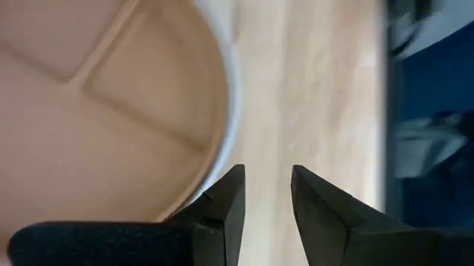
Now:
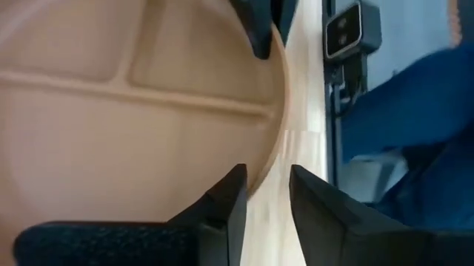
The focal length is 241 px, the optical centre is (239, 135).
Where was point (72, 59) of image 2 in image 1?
out of view
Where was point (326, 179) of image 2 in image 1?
[379, 118]
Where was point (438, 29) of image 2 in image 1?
out of view
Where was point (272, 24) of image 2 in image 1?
moved
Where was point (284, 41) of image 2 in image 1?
moved
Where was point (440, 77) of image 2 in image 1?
out of view
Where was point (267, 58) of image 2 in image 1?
moved
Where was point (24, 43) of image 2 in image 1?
out of view
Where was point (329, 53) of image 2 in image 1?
out of view
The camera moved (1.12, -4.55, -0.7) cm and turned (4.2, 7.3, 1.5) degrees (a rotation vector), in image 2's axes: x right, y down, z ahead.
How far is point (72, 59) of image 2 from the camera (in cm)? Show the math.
In image 1: out of view, so can't triangulate
Depth ≈ 14.2 cm
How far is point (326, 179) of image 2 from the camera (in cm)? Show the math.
In image 1: (379, 118)
Lens distortion: small
Corrected for the turn = (379, 118) rotated by (-4.2, -7.3, -1.5) degrees = (340, 133)
Parallax in y = 133 - 179 = -46 px
Pixels from centre = 133 - 135 = -2 px
Depth = (focal length * move down - pixels from centre * move ahead) / parallax = (241 * (-4.55) - (-2) * (-0.7)) / (-46) = (-1096.55 - 1.4) / (-46) = -1097.95 / (-46) = 23.9 cm
